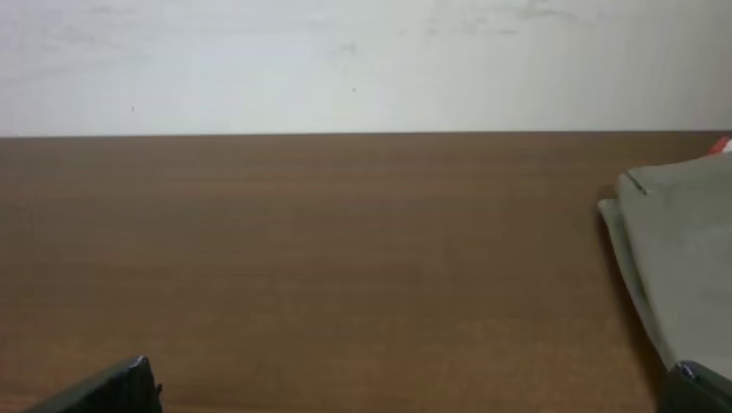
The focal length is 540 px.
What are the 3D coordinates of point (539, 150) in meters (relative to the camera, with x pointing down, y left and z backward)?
(-0.061, -0.188, -0.566)

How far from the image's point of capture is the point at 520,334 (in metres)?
0.341

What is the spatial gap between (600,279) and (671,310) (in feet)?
0.223

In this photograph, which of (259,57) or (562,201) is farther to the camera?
(259,57)

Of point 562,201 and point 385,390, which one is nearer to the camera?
point 385,390

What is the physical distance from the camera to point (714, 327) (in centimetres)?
30.1

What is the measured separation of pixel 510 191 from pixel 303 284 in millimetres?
217

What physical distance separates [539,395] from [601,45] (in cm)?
40.2

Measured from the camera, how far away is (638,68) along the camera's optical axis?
55.4cm

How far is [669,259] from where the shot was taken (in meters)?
0.346

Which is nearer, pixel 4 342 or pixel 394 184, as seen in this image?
pixel 4 342

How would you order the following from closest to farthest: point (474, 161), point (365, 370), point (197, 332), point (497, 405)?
point (497, 405) → point (365, 370) → point (197, 332) → point (474, 161)

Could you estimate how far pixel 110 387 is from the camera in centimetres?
8.4

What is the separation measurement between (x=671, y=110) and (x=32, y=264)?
64.0 cm

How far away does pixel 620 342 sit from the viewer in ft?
1.072

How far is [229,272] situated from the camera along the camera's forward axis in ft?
1.383

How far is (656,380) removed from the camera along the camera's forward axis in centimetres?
30.0

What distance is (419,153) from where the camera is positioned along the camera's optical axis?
0.581 meters

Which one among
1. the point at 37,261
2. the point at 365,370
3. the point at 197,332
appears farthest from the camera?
the point at 37,261

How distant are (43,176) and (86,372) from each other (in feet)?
1.069

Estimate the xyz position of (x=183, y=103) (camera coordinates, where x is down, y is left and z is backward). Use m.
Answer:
(-0.120, 0.211, -0.640)

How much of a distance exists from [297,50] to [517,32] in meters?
0.239

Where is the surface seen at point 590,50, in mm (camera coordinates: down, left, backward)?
(-167, -241, -552)
